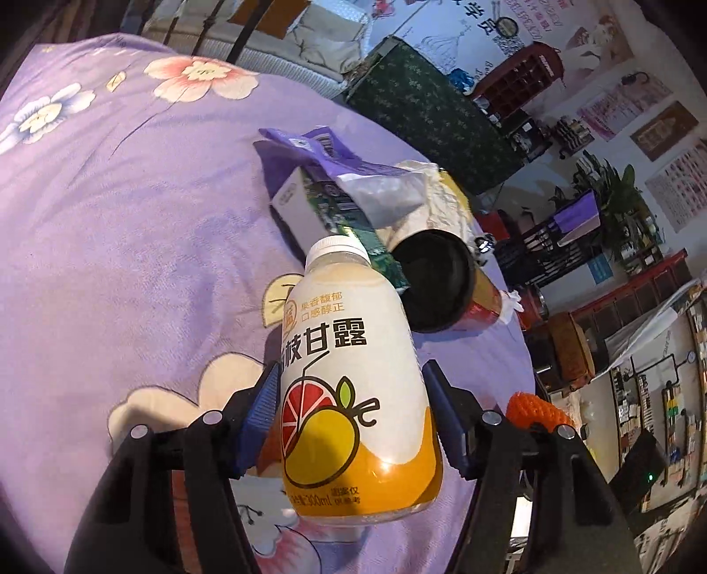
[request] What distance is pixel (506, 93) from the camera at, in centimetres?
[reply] 184.0
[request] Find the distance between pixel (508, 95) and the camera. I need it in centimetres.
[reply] 185.7
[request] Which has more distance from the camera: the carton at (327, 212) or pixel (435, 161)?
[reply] pixel (435, 161)
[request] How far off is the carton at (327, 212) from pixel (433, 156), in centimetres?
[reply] 256.7
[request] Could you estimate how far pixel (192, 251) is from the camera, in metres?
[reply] 0.145
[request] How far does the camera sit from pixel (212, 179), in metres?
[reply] 0.175
